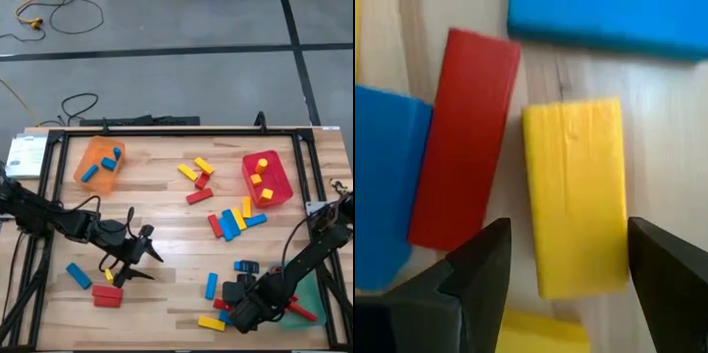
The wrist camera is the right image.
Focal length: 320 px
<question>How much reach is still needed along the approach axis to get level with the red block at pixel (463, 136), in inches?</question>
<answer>0.3 in.</answer>
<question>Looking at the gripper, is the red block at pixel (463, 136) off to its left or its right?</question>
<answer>Left.</answer>
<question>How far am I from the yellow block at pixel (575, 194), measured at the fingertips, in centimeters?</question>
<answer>1.9 cm.</answer>
